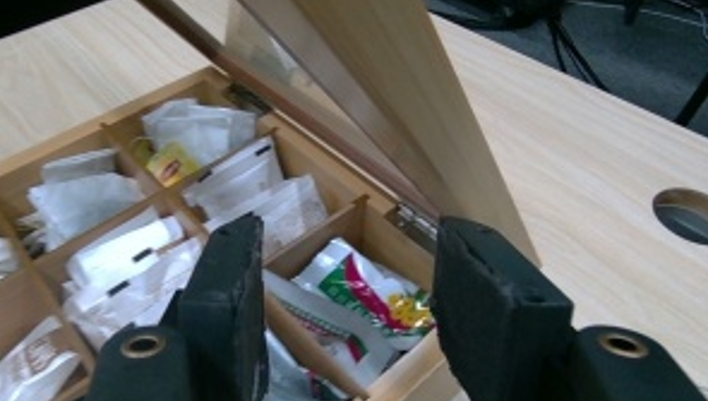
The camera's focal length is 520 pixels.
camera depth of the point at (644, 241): 33.8 cm.
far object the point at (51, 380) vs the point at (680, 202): The point at (680, 202).
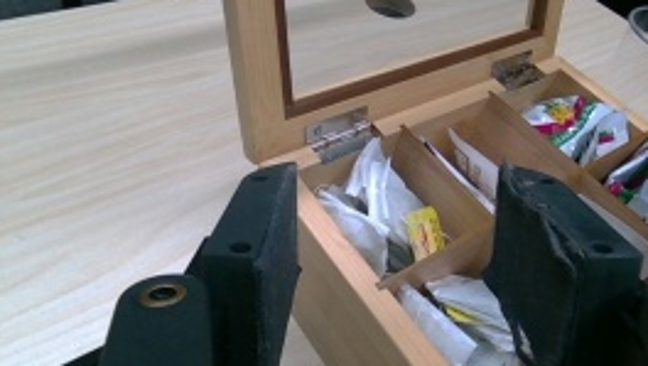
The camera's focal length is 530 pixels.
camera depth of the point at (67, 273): 27.7 cm.
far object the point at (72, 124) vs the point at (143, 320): The point at (72, 124).
